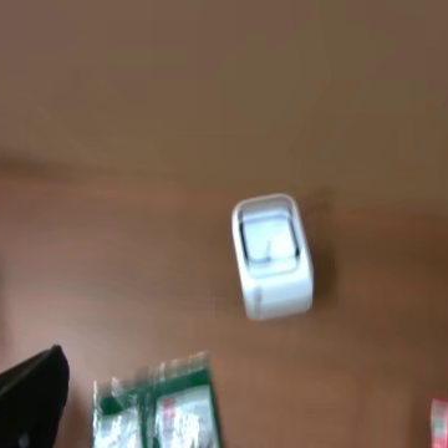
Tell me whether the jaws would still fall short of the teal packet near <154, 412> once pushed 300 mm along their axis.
Nope.
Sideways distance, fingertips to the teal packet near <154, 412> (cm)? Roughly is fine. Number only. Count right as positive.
-13
